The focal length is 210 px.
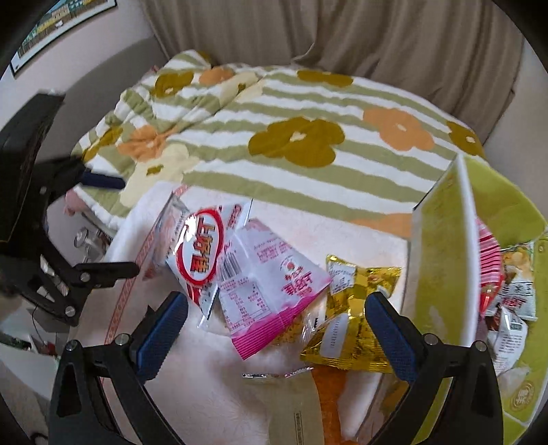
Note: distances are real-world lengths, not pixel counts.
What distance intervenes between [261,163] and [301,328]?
1.515 ft

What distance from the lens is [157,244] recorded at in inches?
7.43

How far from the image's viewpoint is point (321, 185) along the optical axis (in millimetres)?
511

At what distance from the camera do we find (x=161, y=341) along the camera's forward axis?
0.245ft

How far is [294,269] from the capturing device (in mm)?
177

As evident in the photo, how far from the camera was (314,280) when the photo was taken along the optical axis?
179mm

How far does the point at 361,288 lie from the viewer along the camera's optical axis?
0.182m

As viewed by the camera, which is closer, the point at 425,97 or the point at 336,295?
the point at 336,295

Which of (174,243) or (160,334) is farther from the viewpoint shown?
(174,243)

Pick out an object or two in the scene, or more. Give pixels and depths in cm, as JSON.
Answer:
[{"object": "lime green box", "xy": [441, 267], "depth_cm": 13.5}, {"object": "gold packet", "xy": [356, 308], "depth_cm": 16.6}, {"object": "green-striped flowered blanket", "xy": [291, 136], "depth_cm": 60.1}]

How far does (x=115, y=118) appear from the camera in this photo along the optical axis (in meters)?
0.624

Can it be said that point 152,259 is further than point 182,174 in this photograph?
No

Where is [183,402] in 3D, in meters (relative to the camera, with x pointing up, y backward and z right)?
(-0.198, -0.171, -0.107)

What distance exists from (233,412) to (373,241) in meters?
0.268

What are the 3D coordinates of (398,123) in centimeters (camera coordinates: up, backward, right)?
(42.7, -61.6, 47.4)

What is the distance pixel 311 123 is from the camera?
0.620 meters

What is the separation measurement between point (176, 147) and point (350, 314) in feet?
2.334

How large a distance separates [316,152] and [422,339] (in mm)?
582
